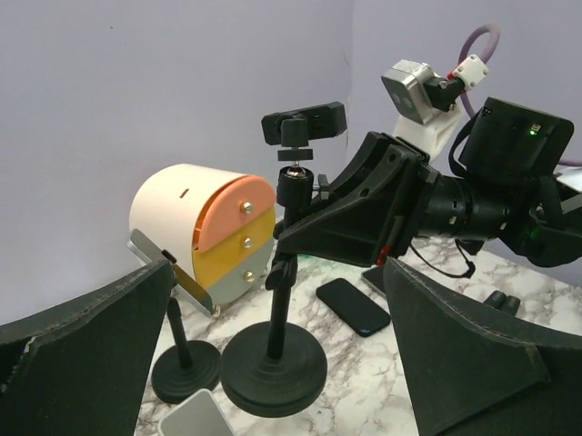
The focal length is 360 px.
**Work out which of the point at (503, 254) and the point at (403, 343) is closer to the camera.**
the point at (403, 343)

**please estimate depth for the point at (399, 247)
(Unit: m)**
0.286 meters

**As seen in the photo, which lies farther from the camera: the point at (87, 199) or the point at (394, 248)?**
the point at (87, 199)

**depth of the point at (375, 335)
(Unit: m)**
0.633 meters

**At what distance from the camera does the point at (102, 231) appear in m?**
0.723 meters

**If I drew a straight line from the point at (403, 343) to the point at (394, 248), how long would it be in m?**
0.172 meters

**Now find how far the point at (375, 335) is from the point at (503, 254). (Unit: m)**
0.426 meters

